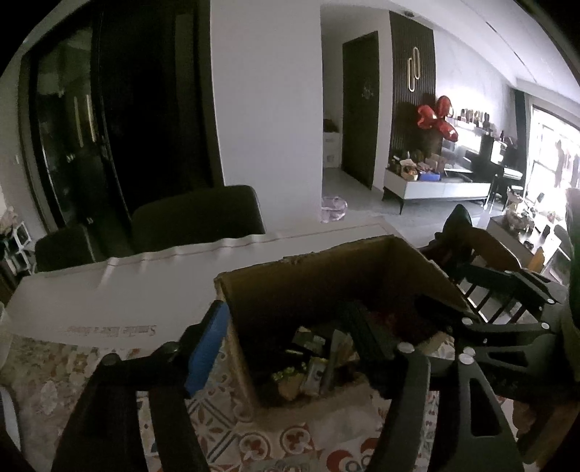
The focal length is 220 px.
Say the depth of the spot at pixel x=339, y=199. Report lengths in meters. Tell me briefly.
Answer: Somewhere near 1.78 m.
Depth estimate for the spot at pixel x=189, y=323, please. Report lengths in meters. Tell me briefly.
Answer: Close to 0.34 m.
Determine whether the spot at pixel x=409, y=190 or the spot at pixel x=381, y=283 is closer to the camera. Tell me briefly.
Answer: The spot at pixel x=381, y=283 is closest.
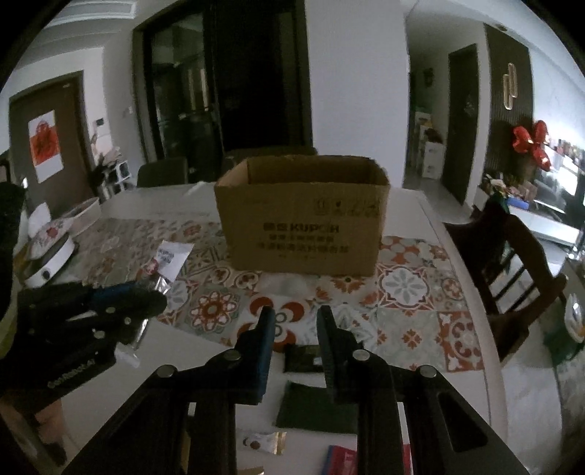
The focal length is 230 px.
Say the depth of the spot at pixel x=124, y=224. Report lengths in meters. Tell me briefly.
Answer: Somewhere near 0.58 m.
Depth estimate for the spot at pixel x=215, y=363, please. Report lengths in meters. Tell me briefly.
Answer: Close to 0.07 m.
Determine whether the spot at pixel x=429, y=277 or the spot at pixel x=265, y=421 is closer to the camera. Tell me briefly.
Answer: The spot at pixel x=265, y=421 is closest.
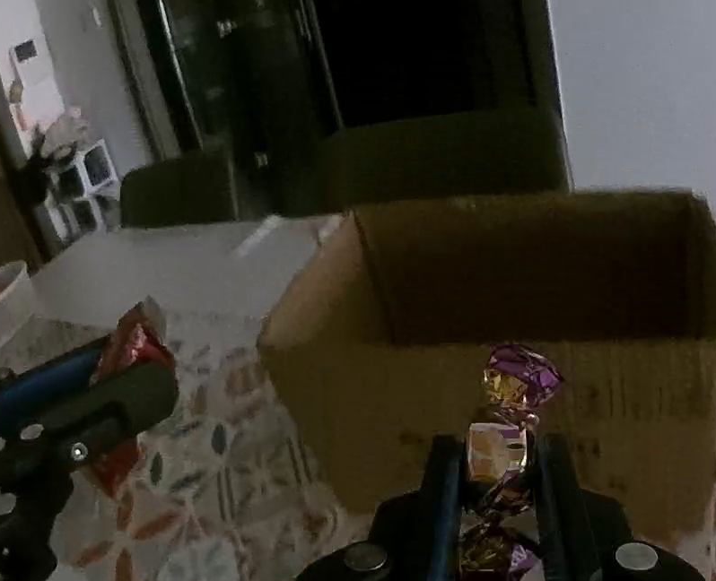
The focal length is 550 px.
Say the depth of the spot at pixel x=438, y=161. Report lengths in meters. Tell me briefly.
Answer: Somewhere near 0.73 m.
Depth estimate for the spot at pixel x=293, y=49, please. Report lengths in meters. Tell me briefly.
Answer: Close to 1.66 m.
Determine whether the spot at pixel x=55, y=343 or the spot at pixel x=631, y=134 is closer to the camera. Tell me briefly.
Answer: The spot at pixel x=55, y=343 is closest.
